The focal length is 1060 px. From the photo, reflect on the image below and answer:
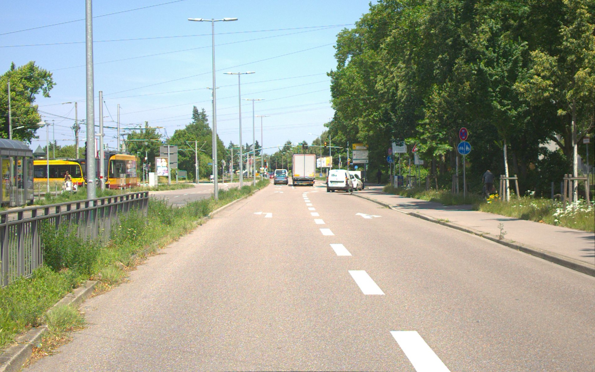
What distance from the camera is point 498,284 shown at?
14473 mm

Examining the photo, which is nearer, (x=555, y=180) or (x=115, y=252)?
(x=115, y=252)

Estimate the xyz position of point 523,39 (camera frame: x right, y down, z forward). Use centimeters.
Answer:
(974, -608, 4545)

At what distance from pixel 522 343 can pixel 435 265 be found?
7621 millimetres

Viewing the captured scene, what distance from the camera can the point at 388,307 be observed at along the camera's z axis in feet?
38.9

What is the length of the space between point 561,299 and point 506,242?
9.92 metres

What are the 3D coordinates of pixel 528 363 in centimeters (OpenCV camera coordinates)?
(188, 145, 858)

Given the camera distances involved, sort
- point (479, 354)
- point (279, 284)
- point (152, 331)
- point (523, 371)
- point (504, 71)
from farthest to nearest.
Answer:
1. point (504, 71)
2. point (279, 284)
3. point (152, 331)
4. point (479, 354)
5. point (523, 371)

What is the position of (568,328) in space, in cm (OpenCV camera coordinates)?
(272, 144, 1058)

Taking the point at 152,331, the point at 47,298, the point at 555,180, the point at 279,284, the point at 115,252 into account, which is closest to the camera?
the point at 152,331

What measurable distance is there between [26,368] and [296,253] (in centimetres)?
1161

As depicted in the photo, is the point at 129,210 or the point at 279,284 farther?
the point at 129,210

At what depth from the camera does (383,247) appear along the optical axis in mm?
21033

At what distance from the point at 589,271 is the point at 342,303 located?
5.71 meters

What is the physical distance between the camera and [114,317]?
10937mm

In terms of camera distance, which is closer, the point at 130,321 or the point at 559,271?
the point at 130,321

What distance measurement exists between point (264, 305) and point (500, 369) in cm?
408

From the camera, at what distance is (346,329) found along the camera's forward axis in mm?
10235

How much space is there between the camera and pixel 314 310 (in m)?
11.7

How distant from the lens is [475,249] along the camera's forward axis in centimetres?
2076

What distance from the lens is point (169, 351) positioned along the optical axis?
8935mm

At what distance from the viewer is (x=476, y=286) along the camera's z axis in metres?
14.1

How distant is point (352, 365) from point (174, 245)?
1289 centimetres
